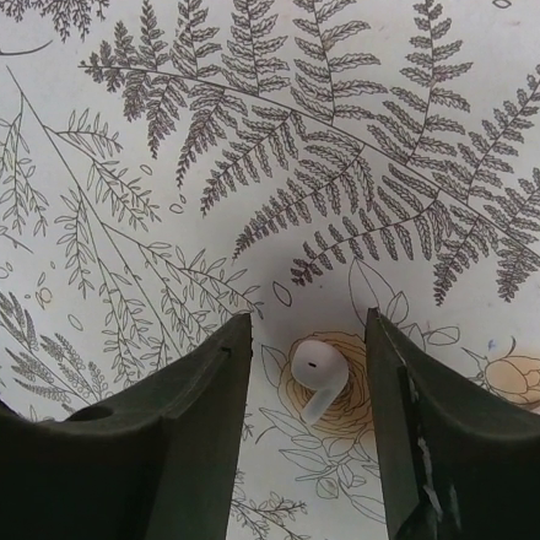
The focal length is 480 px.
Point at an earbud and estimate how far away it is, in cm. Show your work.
Location: (319, 368)
Edges: (302, 383), (347, 374)
Size in pixels = √((347 − 302)² + (383 − 374)²) = 46 px
True size ≈ 1.5 cm
Depth = focal length × true size ÷ size in pixels = 480 × 1.5 ÷ 46 = 15.7 cm
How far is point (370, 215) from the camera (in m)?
0.145
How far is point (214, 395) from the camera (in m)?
0.094
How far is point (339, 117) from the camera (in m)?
0.140
